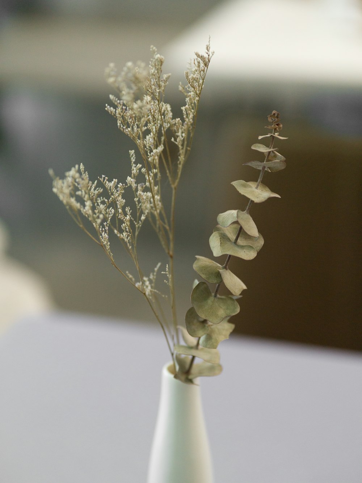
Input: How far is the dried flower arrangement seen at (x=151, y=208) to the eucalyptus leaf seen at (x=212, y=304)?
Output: 9.2 centimeters or so.
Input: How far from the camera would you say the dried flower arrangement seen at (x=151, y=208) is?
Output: The depth is 65.1 centimeters.
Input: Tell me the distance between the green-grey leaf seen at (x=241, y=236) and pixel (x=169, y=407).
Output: Straight line: 15.1 centimeters.
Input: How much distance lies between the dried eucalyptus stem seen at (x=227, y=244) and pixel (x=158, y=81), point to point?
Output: About 12.1 centimeters, straight-line.
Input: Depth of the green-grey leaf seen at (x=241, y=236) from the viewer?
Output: That's 60.5 centimeters.
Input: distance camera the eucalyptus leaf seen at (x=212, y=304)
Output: Somewhere near 61.0 centimeters.
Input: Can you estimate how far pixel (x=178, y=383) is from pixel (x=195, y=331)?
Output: Around 5.4 centimeters, point to point.
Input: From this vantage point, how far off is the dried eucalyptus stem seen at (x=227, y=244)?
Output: Roughly 59.8 centimeters.
